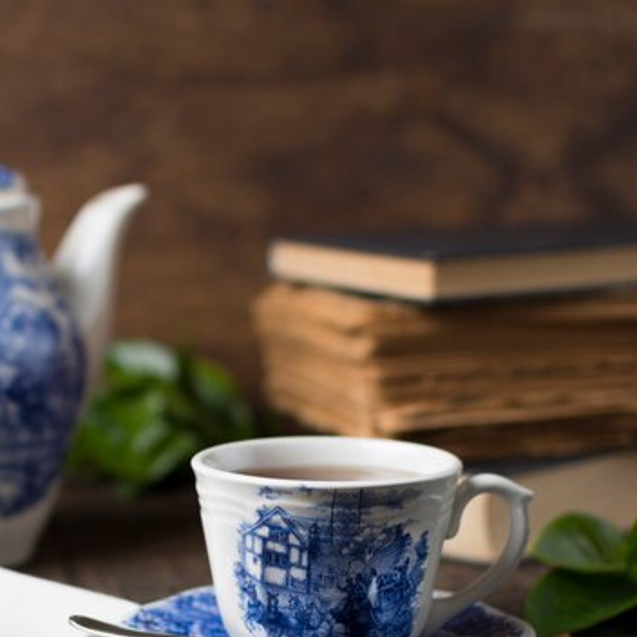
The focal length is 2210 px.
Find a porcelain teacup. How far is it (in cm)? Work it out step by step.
Pixel: (341, 541)
Opposite edges: (207, 541), (525, 541)
Size in pixels = 525 - 207 = 318 px
True size ≈ 11.4 cm
Depth = focal length * true size / size in pixels = 2210 * 11.4 / 318 = 79.2 cm
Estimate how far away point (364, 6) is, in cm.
128.2
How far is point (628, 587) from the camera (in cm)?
90.1
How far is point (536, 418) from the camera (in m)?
1.03
